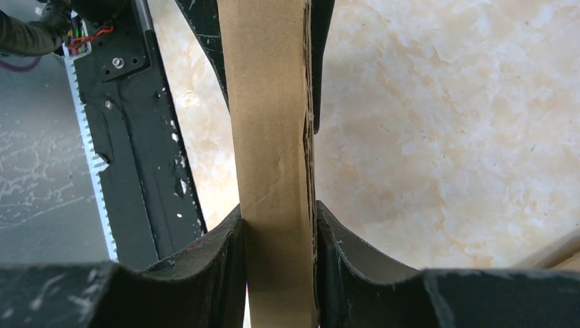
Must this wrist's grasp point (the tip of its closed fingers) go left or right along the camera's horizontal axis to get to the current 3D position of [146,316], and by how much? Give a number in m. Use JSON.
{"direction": "left", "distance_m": 0.018}

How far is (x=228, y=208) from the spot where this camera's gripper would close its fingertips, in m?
0.21

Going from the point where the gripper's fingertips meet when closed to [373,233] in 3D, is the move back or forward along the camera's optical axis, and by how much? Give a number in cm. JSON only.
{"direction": "forward", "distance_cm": 16.9}

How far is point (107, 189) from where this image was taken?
1.209ft

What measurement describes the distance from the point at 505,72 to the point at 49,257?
22.93 inches

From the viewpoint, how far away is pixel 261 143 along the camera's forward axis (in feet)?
0.35

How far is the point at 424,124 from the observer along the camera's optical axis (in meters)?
0.31

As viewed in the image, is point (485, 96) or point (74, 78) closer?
point (485, 96)

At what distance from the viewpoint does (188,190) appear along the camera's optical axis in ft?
1.17

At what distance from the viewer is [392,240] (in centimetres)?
31.4

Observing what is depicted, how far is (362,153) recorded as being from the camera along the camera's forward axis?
0.32 metres

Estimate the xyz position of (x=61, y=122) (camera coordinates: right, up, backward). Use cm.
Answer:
(-30.3, 5.8, -38.7)

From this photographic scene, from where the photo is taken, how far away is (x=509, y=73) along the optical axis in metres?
0.30

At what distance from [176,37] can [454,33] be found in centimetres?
32.5

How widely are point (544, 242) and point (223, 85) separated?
0.34 metres

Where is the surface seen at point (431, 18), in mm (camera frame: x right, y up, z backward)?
(154, 161, -318)

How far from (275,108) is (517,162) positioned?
30.5 centimetres

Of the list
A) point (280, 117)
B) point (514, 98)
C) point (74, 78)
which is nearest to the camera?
point (280, 117)

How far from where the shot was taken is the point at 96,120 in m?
0.38

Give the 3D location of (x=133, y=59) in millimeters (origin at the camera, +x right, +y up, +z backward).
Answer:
(-197, 134, -369)

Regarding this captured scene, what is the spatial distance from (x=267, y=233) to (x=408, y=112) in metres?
0.26

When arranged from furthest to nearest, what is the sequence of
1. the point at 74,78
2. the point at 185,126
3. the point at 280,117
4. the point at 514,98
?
the point at 74,78 → the point at 185,126 → the point at 514,98 → the point at 280,117

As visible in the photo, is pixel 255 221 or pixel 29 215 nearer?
pixel 255 221

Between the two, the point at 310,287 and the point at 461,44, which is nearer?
the point at 310,287

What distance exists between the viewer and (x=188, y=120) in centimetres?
36.3

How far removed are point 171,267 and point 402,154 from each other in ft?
0.95

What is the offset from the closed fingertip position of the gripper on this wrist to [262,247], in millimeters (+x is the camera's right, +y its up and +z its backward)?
(-7, -11, 32)
